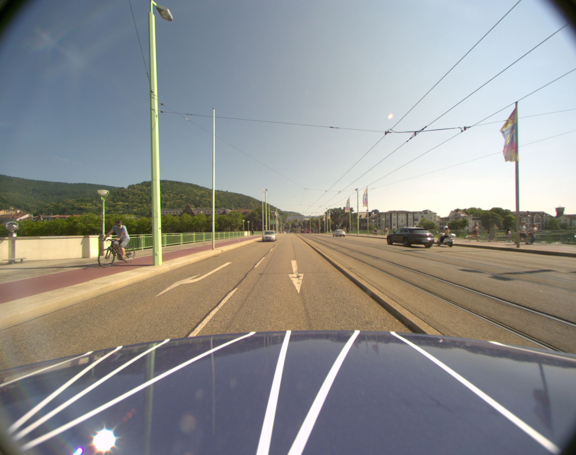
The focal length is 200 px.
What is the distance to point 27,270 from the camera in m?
7.56

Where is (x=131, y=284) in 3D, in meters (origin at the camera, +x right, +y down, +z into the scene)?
(-4.71, 1.64, 6.04)

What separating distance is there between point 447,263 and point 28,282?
47.4 ft

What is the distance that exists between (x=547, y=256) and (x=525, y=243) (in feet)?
17.6

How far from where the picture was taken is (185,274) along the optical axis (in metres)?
8.04

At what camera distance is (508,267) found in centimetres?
745

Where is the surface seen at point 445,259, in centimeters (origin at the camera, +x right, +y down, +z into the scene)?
(742, 142, 960)

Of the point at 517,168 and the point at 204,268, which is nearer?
the point at 204,268

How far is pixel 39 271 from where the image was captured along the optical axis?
7500 mm

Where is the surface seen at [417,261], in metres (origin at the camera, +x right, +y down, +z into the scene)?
(5.72, 1.43, 9.05)

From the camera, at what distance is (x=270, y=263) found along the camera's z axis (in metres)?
9.95

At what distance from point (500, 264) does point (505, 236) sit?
14.3m

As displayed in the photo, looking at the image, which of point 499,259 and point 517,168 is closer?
point 499,259

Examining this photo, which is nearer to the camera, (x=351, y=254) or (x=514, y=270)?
(x=514, y=270)

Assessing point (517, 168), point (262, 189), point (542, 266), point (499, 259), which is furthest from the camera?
point (262, 189)

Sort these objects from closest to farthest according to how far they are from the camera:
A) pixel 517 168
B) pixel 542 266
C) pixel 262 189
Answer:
pixel 542 266, pixel 517 168, pixel 262 189

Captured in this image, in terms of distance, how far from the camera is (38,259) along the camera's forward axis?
8821 mm

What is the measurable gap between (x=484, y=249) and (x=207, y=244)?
23166mm

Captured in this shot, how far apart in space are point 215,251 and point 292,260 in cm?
625

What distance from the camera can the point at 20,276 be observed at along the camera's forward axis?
664cm

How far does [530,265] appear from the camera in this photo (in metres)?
8.59

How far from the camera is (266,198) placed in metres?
46.3

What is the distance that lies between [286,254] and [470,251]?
41.3ft
